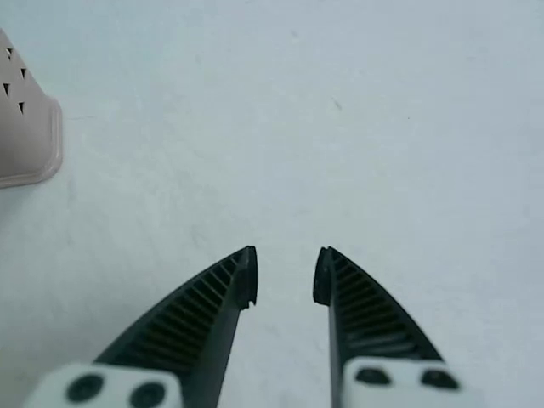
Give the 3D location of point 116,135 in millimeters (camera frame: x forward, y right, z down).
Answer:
(271, -105, -44)

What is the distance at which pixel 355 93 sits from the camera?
0.296 m

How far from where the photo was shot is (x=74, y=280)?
0.232 meters

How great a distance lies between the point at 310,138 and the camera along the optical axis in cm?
27.9

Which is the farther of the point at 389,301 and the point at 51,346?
the point at 51,346

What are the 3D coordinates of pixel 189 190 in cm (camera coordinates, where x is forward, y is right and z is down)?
(25.7, -5.2, -0.5)

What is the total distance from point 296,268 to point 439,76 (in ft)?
0.635

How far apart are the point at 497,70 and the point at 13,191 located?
1.202ft

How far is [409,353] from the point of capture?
8.4 cm

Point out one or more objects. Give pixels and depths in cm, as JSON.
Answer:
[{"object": "basket", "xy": [25, 127], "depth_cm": 22.5}]

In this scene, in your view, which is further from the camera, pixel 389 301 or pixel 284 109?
pixel 284 109

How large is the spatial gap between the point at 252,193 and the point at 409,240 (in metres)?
0.107

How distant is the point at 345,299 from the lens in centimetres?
10.3

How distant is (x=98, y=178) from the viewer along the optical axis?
0.258 m

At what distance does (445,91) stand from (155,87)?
0.222 m

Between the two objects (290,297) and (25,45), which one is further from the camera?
(25,45)

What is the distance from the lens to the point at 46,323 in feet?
0.727

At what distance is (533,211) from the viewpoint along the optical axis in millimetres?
262
